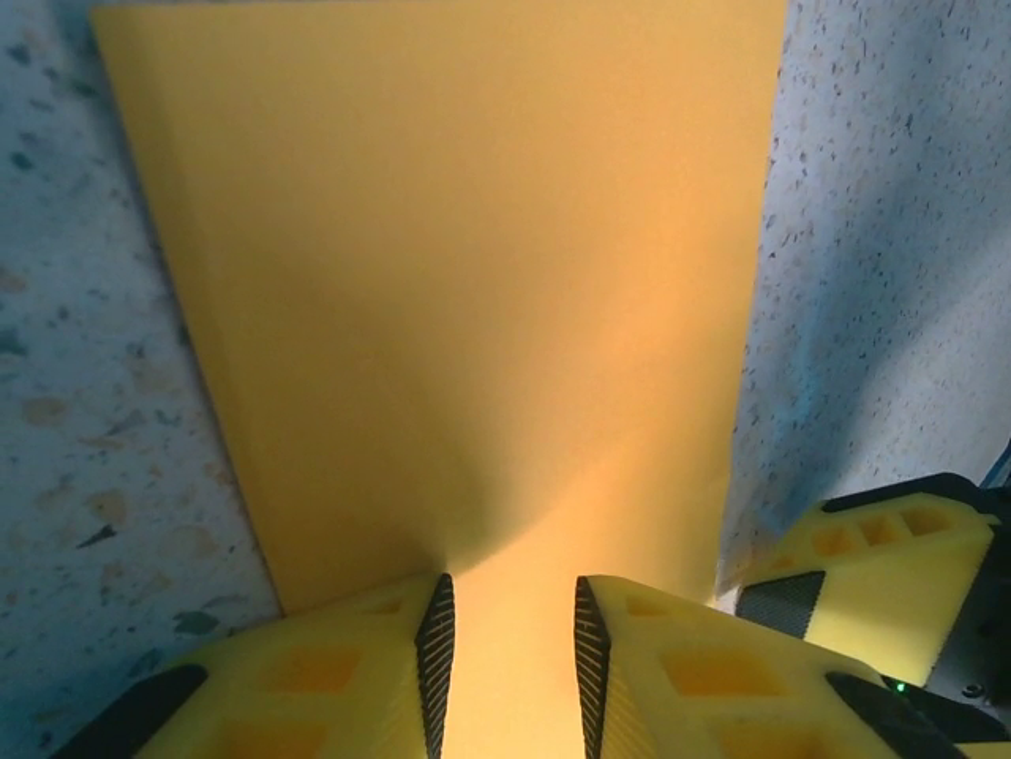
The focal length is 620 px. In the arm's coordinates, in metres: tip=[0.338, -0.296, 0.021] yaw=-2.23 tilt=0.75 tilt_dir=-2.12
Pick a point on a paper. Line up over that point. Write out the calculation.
Paper: at (458, 228)
Spot straight below the gripper: (478, 577)
Offset right in the image ~ -0.002 m
Offset up in the image ~ 0.055 m
Image right, in the arm's axes = (cos(yaw), sin(yaw)) = (cos(-2.23), sin(-2.23)) = (-0.612, -0.790)
Image up, in the arm's axes = (-sin(yaw), cos(yaw)) = (0.790, -0.612)
Move = offset right * image right + offset up * image up = -0.002 * (-0.612, -0.790) + 0.055 * (0.790, -0.612) = (0.045, -0.032) m
New position = tip + move = (0.338, -0.296) + (0.045, -0.032) = (0.383, -0.328) m
Length of the move = sqrt(0.045**2 + (-0.032)**2) = 0.055 m
Already lined up (within 0.02 m)? 0.055 >= 0.02, so no
